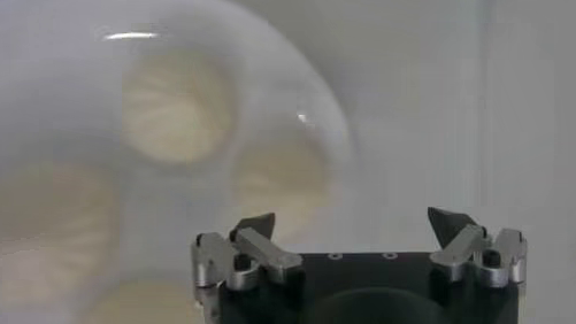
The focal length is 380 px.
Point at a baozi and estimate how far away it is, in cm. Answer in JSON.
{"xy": [175, 110], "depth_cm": 28.1}
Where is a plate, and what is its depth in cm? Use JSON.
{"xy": [35, 29], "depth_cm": 22.8}
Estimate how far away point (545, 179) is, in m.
0.40
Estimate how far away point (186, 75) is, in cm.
28.5
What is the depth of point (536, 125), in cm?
42.1
